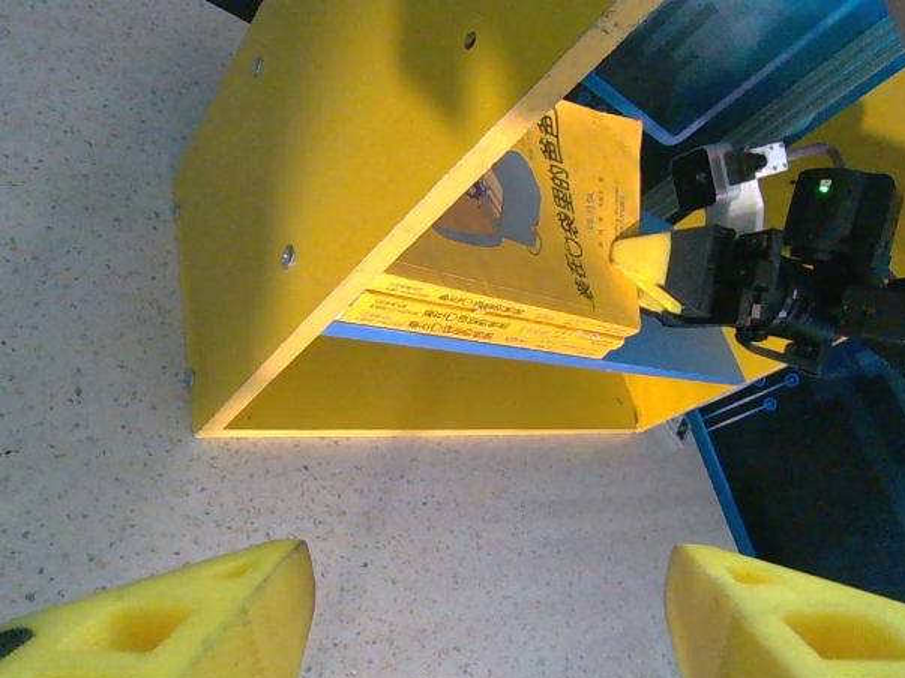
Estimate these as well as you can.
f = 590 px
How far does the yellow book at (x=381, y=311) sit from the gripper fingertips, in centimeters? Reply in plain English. approx 19.1cm
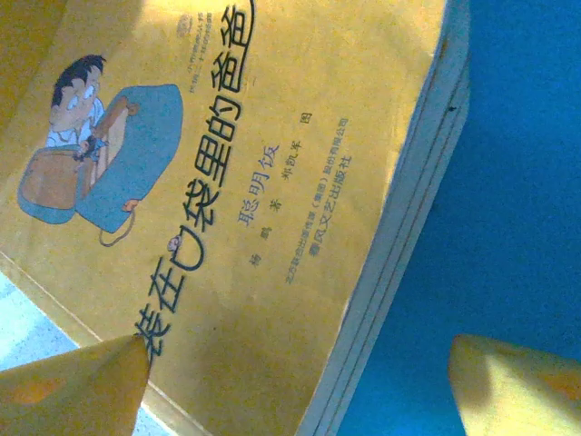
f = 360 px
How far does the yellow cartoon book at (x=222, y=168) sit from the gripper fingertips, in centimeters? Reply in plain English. approx 6.0cm
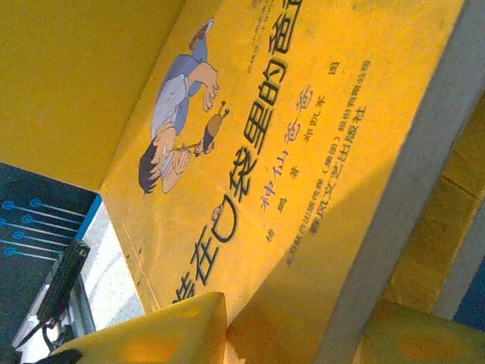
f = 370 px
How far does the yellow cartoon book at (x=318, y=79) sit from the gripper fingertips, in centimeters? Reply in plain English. approx 5.8cm
